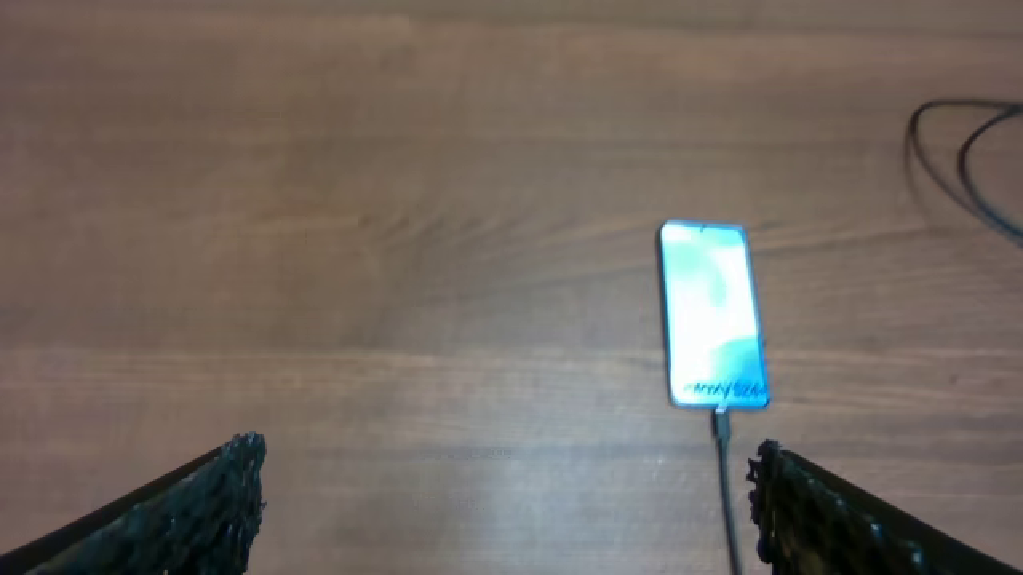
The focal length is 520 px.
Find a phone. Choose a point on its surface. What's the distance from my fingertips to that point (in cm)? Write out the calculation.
Where the fingertips would meet: at (507, 472), depth ≈ 9.5 cm
Phone: at (712, 318), depth ≈ 41.6 cm
Ahead = object depth - fingertip depth = 41.6 - 9.5 = 32.1 cm
Right of the fingertips ≈ 16.1 cm
Down from the fingertips ≈ -0.9 cm
Distance = √(ahead² + right² + down²) = √(32.1² + 16.1² + (-0.9)²) = 35.9 cm
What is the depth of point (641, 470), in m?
0.373
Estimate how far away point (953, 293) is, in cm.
44.7
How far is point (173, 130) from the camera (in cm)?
47.7
